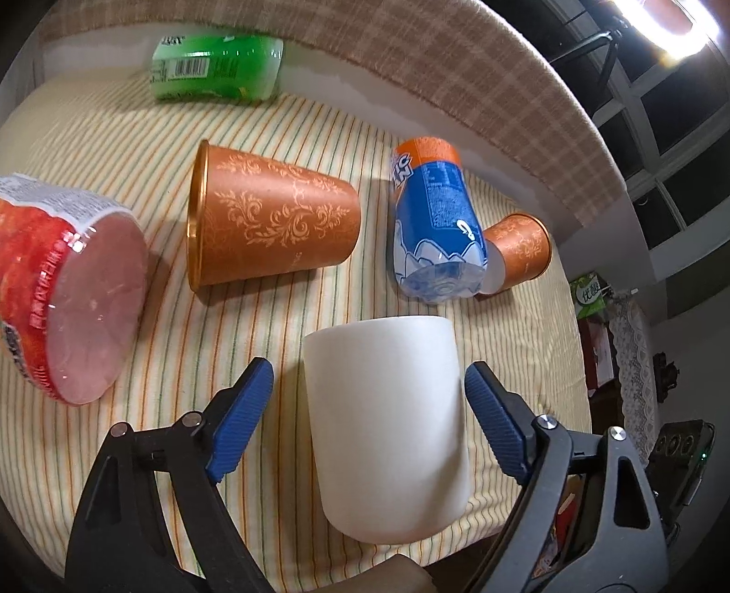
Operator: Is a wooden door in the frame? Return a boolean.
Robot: false
